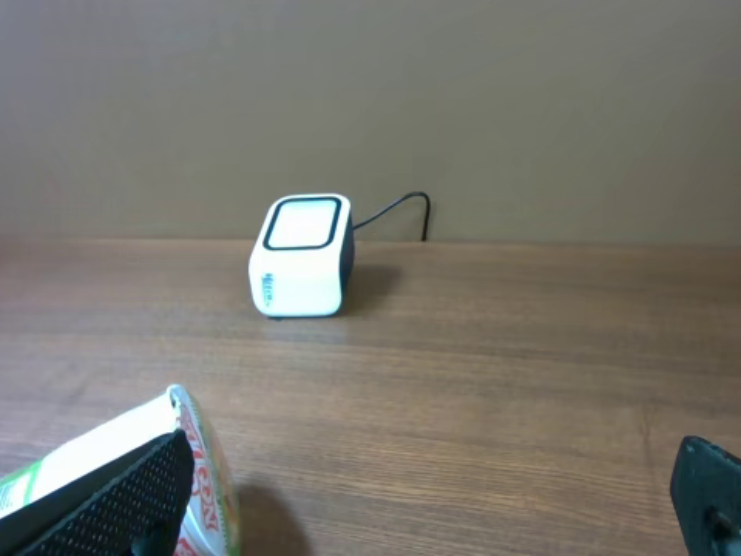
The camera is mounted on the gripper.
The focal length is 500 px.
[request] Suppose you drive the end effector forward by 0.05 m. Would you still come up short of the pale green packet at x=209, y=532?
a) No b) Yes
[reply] b
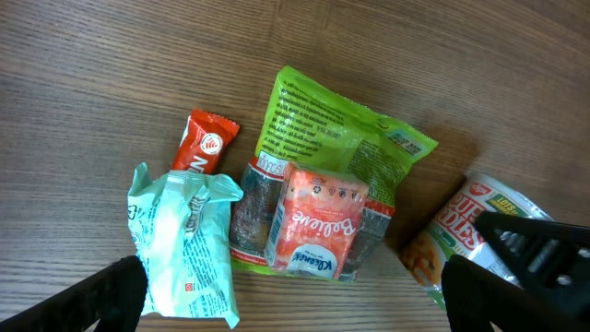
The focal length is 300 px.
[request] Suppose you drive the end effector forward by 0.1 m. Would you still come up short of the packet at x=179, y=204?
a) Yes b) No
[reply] b
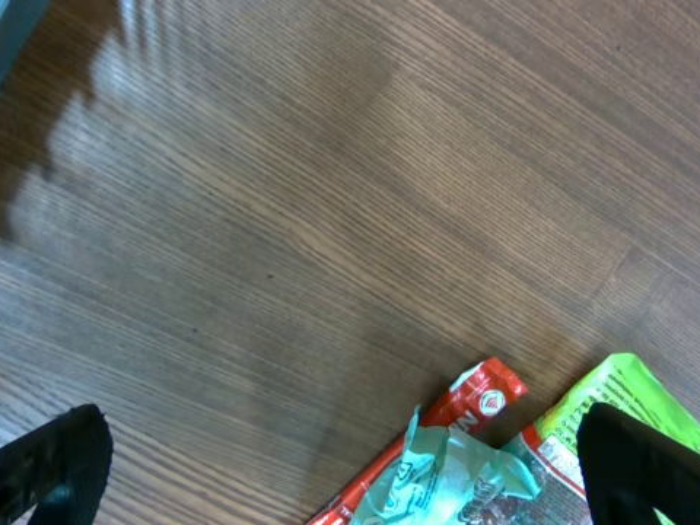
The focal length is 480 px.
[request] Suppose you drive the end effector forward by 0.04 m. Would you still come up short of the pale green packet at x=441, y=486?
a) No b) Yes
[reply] b
